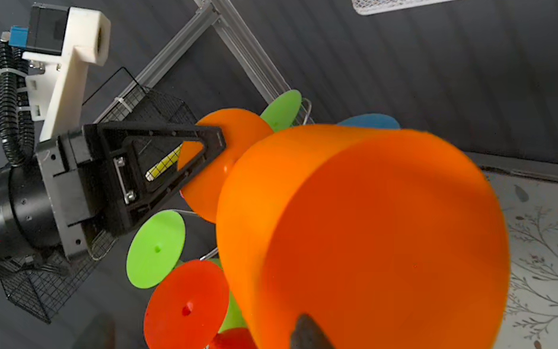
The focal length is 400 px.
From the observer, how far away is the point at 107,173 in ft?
0.749

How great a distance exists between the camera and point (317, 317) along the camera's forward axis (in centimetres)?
11.6

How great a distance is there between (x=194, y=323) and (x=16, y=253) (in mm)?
139

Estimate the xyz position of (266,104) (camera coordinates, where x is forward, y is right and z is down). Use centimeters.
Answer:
(94.5, -3.5, -15.7)

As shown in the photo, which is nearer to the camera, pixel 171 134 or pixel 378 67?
pixel 171 134

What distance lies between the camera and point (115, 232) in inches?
9.21

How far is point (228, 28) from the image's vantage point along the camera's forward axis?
822mm

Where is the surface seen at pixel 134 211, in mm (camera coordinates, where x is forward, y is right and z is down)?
(240, -89, 21)

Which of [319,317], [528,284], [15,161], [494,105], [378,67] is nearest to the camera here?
[319,317]

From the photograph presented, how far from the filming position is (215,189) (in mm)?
267

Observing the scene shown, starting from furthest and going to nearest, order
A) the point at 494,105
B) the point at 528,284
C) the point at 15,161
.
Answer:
the point at 494,105
the point at 528,284
the point at 15,161

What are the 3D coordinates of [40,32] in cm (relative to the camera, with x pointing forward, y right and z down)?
(21.5, -14.6, -8.1)

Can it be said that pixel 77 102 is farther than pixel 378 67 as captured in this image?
No

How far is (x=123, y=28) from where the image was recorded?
0.697 m

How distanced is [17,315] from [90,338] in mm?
758

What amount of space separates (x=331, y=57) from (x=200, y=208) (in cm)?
55.3

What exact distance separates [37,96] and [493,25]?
52.3cm

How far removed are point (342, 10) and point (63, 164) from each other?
550mm

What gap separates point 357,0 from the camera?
43.0 cm

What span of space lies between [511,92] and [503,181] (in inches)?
4.94

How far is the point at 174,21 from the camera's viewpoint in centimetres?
76.2

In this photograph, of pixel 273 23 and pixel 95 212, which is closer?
pixel 95 212

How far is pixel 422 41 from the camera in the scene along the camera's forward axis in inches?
23.84
